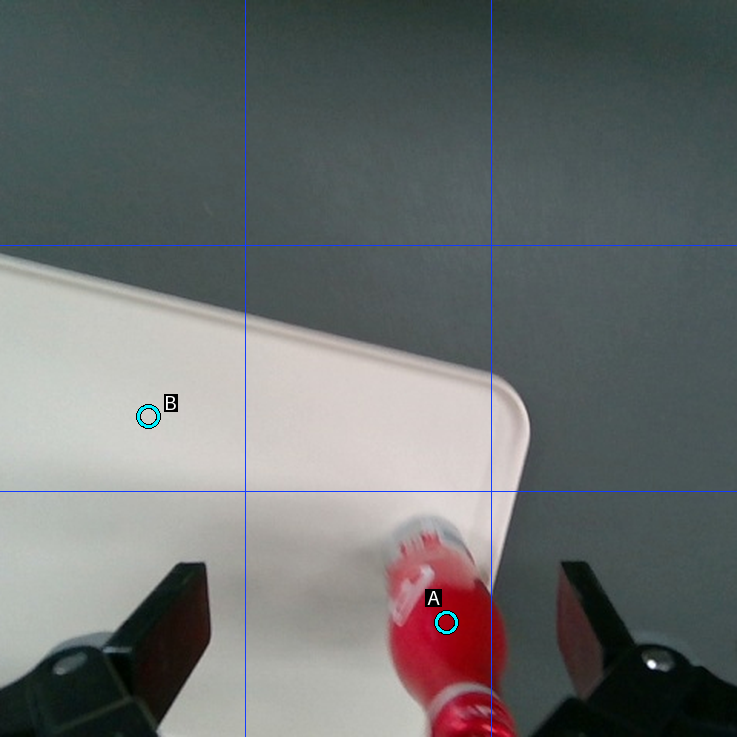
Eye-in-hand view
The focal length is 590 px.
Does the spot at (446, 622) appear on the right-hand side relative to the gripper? Yes.
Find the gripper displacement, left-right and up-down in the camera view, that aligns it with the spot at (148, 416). Left by 14.3 centimetres, then up by 0.3 centimetres.
